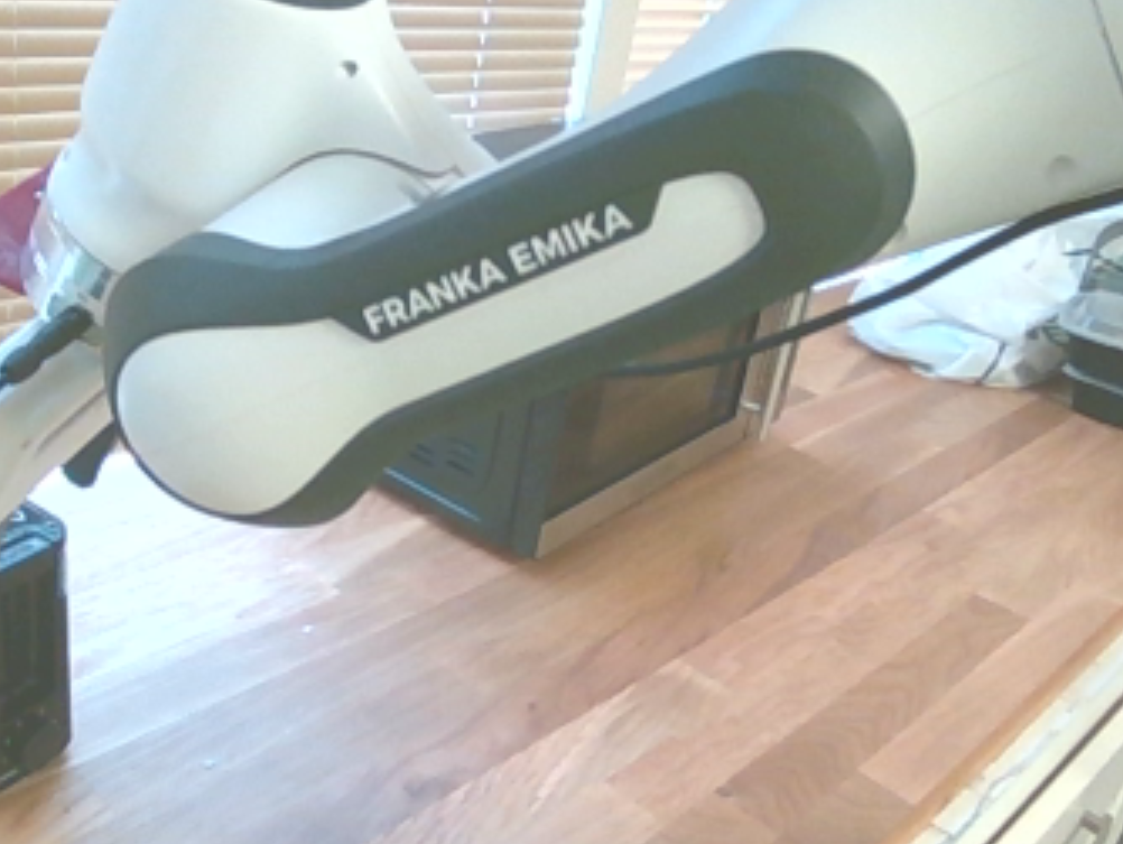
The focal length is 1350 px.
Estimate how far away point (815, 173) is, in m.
0.326
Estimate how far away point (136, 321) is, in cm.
40.3
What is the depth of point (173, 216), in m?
0.483
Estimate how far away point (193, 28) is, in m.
0.436
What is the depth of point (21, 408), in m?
0.505
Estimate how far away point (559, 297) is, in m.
0.357
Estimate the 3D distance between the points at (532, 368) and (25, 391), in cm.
23.5
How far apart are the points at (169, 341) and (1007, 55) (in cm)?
23.9
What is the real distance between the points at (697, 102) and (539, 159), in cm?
4.7
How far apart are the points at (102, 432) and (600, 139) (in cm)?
41.0
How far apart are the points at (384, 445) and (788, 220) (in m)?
0.135
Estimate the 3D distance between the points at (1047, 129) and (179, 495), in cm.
26.9
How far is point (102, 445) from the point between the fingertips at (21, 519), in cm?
5.4
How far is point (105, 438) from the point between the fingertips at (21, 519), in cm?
5.8
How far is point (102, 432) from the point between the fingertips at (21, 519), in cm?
5.9
